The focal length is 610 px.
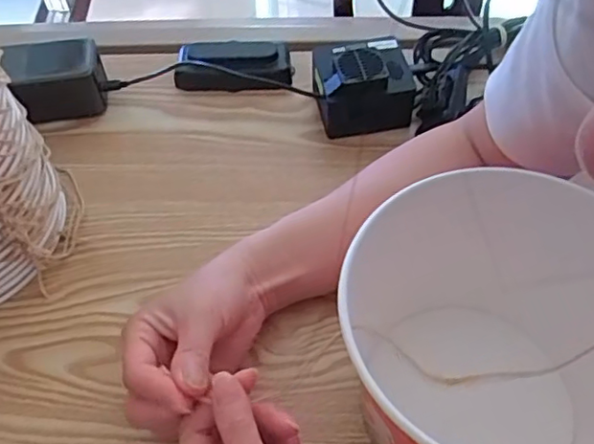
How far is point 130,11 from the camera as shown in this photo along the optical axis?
2.069 metres

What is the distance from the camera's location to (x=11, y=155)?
378 mm

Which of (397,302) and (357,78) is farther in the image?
(357,78)

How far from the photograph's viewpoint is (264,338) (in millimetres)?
415

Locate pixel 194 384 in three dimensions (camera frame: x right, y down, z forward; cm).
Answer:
(-5.2, 8.2, 30.7)

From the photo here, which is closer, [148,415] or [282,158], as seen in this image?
[148,415]

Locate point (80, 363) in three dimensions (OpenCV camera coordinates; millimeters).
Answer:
(-144, 94, 406)

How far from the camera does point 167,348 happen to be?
1.150ft

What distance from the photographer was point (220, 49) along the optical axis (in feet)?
1.861

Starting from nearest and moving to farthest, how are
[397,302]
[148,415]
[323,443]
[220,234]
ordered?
1. [148,415]
2. [323,443]
3. [397,302]
4. [220,234]

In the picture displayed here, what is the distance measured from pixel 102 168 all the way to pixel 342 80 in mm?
212

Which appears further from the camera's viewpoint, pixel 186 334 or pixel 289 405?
pixel 289 405

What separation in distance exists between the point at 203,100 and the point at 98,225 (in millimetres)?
158

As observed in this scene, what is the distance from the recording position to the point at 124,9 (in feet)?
6.654

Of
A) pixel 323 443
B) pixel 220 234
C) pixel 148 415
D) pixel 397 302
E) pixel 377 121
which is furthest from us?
pixel 377 121

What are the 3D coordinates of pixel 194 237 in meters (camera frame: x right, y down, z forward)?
(-0.080, 0.012, 0.470)

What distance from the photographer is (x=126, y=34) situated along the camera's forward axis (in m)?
0.623

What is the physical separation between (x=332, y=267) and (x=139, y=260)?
0.495 ft

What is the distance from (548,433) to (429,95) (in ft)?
0.970

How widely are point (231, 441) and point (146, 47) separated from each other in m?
0.429

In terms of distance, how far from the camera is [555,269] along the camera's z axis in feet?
1.358

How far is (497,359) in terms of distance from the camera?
0.403 metres

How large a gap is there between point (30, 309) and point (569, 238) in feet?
1.247
